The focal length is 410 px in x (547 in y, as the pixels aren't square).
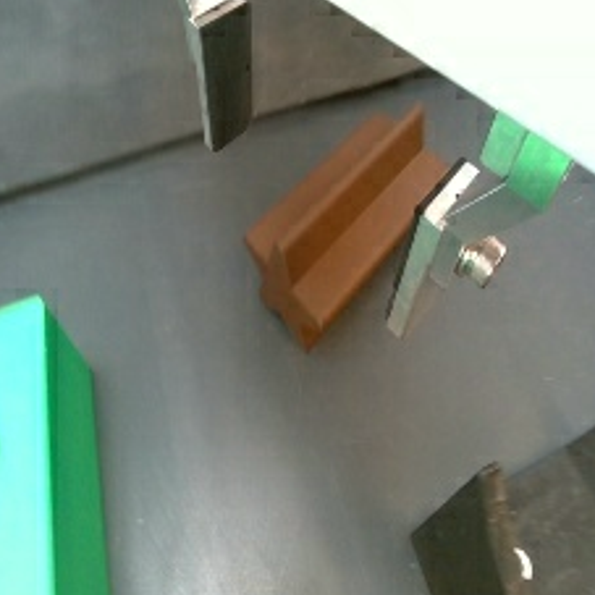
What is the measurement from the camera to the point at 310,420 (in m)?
0.196

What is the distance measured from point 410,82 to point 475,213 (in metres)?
0.227

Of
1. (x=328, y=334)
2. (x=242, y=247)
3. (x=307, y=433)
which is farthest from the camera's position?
(x=242, y=247)

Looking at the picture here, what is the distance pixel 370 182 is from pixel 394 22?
0.125 meters

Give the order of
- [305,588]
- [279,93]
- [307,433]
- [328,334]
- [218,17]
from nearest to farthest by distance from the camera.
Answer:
[218,17] → [305,588] → [307,433] → [328,334] → [279,93]

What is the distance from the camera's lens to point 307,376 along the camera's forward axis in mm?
206

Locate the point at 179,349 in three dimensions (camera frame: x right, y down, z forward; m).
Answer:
(-0.061, 0.020, 0.210)

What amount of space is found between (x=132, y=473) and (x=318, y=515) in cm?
8.5

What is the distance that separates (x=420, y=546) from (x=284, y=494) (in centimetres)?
5.8

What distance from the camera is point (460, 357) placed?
0.212 metres

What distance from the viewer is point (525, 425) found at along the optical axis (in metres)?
0.198

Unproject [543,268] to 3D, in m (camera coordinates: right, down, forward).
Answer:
(0.139, -0.012, 0.236)

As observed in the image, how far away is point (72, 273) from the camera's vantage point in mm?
227

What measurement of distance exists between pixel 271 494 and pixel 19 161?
8.36 inches

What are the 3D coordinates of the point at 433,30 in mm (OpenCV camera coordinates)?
(24, -36, 73)

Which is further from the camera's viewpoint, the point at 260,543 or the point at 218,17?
the point at 260,543

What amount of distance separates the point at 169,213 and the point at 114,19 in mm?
94

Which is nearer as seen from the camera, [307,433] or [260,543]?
[260,543]

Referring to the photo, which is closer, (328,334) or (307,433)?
(307,433)

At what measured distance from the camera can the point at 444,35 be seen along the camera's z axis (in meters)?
0.073

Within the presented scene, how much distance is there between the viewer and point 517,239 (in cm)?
24.4

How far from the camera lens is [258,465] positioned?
0.187 m

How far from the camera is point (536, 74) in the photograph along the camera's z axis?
6.5 cm
